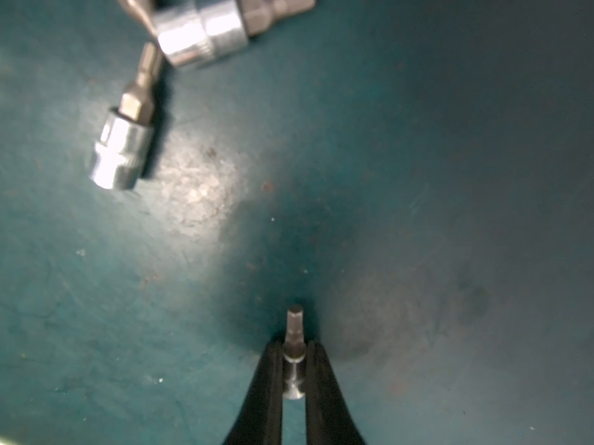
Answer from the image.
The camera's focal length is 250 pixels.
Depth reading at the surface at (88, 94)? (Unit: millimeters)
64 millimetres.
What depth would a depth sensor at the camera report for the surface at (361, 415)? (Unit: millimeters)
118 millimetres.
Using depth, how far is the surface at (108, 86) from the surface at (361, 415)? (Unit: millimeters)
151 millimetres.
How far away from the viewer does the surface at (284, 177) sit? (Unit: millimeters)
76 millimetres.
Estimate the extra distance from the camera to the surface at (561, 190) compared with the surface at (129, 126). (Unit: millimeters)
22 millimetres.
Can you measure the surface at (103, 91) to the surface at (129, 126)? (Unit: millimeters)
15 millimetres.
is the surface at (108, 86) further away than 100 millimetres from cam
No.
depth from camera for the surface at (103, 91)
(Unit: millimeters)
64 millimetres.
